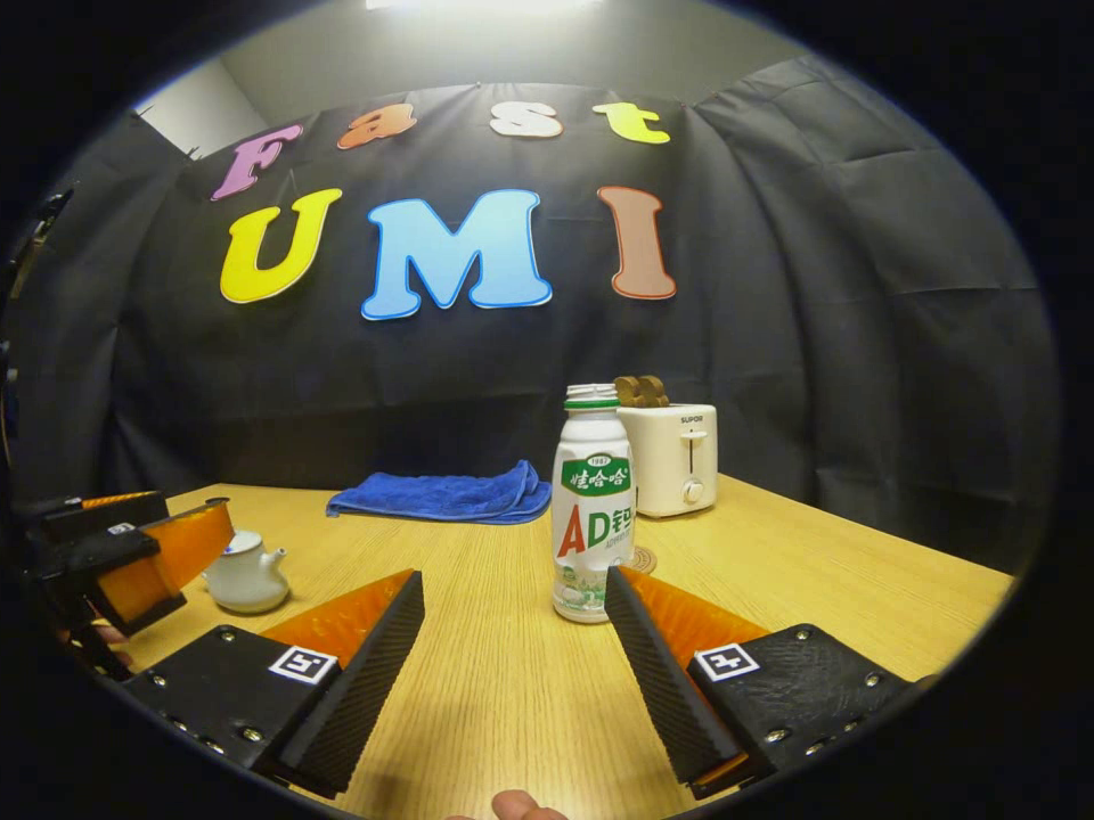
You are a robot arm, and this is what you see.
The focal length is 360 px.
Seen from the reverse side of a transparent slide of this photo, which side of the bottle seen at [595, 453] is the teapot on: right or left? Right.
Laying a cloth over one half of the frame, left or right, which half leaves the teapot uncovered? Right.
